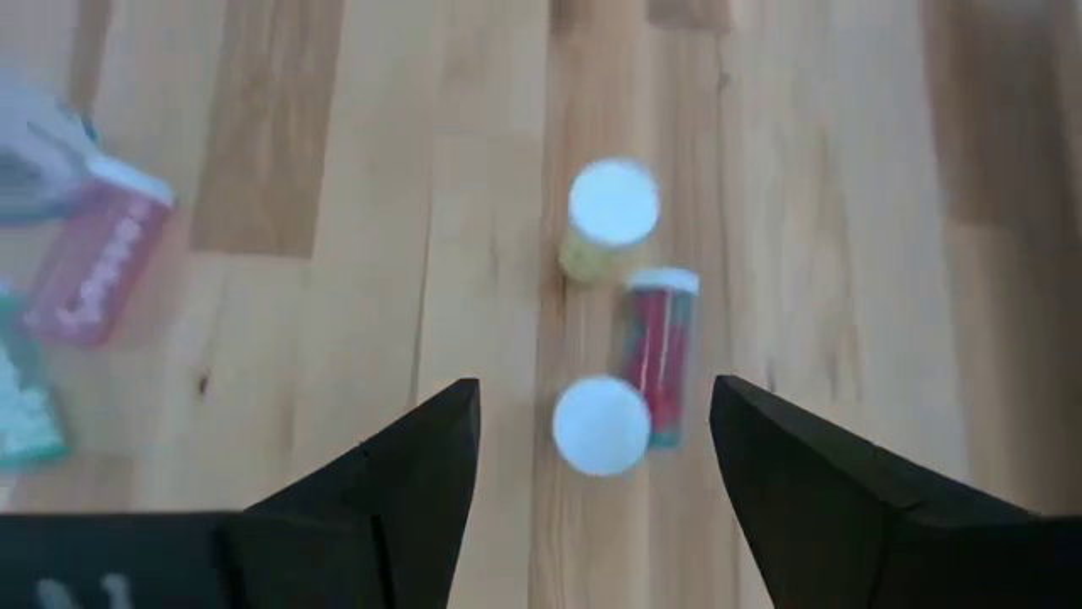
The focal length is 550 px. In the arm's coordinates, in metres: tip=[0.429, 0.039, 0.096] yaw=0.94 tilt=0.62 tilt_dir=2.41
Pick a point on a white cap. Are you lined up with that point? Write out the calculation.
White cap: at (602, 413)
Spot straight below the gripper: (576, 412)
Error right in the image ≈ 0.007 m
Error up in the image ≈ -0.001 m
Image right, in the arm's axes = (cos(yaw), sin(yaw)) = (cos(0.94), sin(0.94)) = (0.590, 0.808)
Image up, in the arm's axes = (-sin(yaw), cos(yaw)) = (-0.808, 0.590)
Move = error right · image right + error up · image up = 0.007 · (0.590, 0.808) + (-0.001) · (-0.808, 0.590) = (0.005, 0.005) m
Target = tip + move = (0.429, 0.039) + (0.005, 0.005) = (0.434, 0.044) m
Distance to move = √(0.005² + 0.005²) = 0.007 m
Lined up (within 0.02 m)? 0.007 < 0.02, so yes
